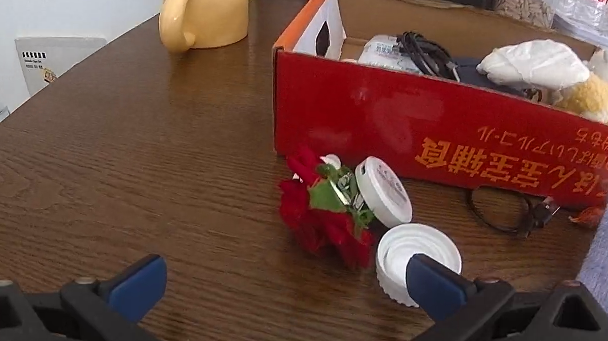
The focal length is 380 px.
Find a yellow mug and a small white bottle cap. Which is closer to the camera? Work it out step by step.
Yellow mug: pixel (203, 12), depth ≈ 35.8 cm
Small white bottle cap: pixel (383, 193), depth ≈ 18.0 cm
Depths: 18.0 < 35.8
Closer: small white bottle cap
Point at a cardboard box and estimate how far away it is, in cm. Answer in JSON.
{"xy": [436, 129], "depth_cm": 19.8}
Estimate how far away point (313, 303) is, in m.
0.164
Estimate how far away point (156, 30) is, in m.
0.440
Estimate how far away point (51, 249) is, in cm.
17.8
